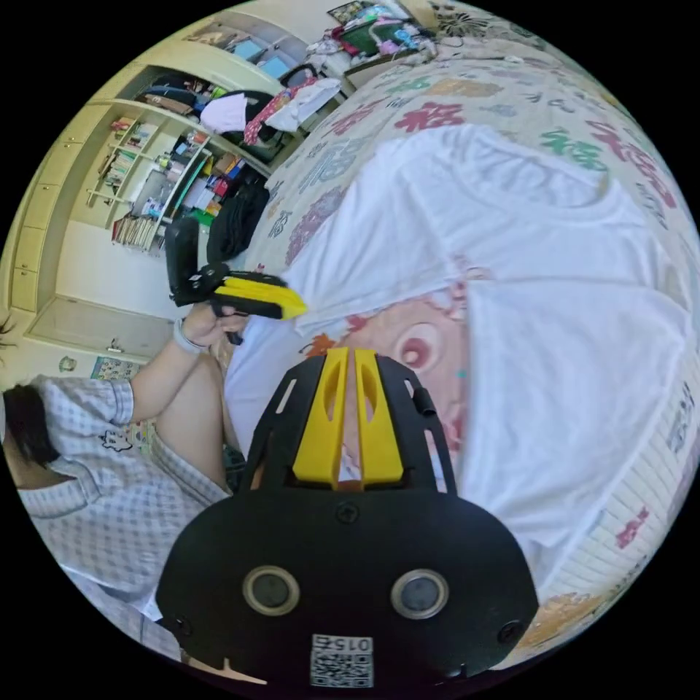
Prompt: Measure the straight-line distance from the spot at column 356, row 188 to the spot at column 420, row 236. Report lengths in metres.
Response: 0.137

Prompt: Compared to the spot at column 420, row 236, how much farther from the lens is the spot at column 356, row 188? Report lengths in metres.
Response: 0.057

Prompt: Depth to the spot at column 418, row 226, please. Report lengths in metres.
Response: 0.160

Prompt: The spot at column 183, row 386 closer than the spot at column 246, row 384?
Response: no

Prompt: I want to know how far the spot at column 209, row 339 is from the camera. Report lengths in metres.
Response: 0.254

